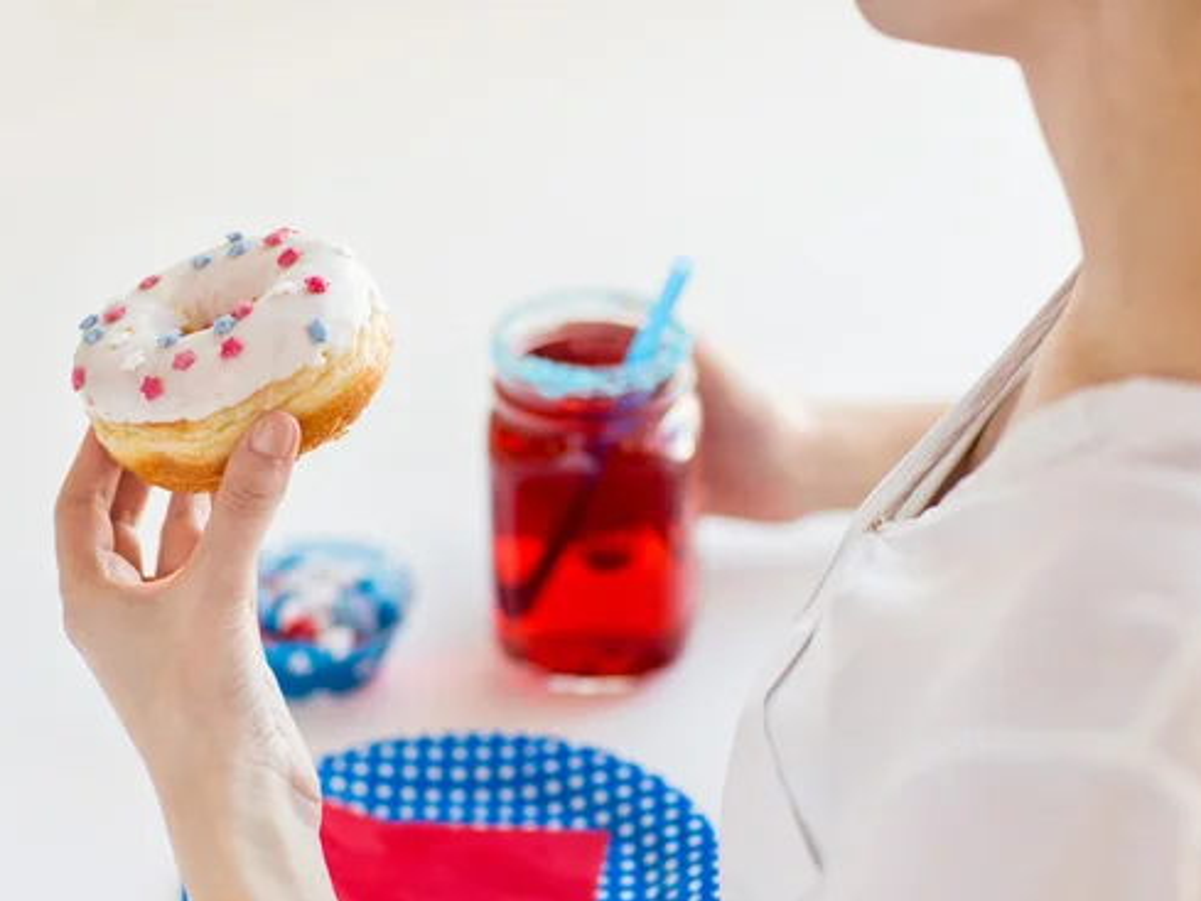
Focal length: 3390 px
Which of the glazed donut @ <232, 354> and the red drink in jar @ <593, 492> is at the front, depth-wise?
glazed donut
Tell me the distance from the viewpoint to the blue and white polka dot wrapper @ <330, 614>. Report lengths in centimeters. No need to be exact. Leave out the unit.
114
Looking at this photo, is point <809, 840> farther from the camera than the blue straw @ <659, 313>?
No
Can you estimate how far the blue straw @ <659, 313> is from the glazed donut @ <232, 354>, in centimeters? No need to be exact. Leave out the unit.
21
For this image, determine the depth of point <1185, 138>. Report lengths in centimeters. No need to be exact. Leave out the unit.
82
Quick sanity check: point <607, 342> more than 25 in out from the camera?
Yes
